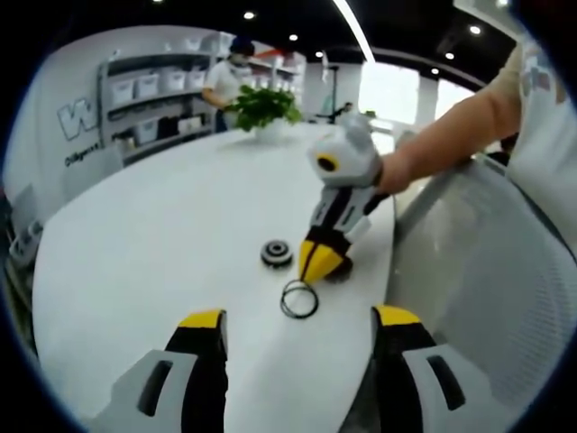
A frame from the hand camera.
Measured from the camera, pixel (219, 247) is 28.0cm away.
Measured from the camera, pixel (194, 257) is 25.8cm away.
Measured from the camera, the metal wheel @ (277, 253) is 24.7cm away.
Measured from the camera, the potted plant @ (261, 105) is 73.5cm away.
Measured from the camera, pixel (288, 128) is 133.4cm away.
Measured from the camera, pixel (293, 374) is 14.0cm away.
